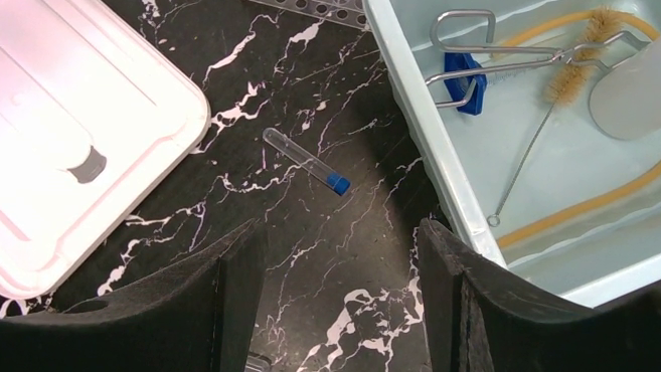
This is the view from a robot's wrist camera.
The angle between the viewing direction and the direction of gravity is 10°.
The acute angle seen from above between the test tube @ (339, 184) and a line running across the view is 37°.
